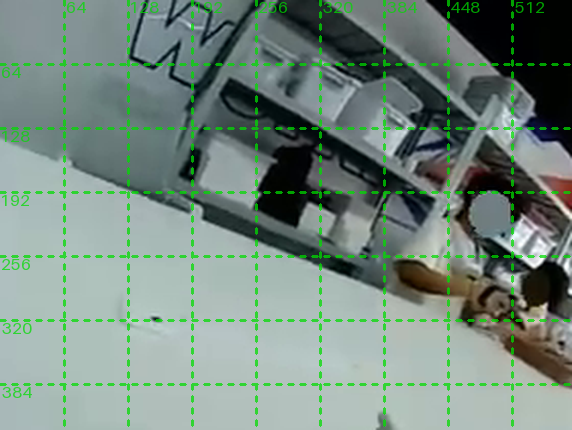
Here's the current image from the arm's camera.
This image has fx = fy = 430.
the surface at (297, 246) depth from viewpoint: 3.04 m
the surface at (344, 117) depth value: 2.36 m
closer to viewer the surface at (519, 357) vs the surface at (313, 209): the surface at (519, 357)
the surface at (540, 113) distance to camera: 3.52 m
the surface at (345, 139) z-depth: 2.19 m
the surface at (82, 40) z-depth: 2.16 m
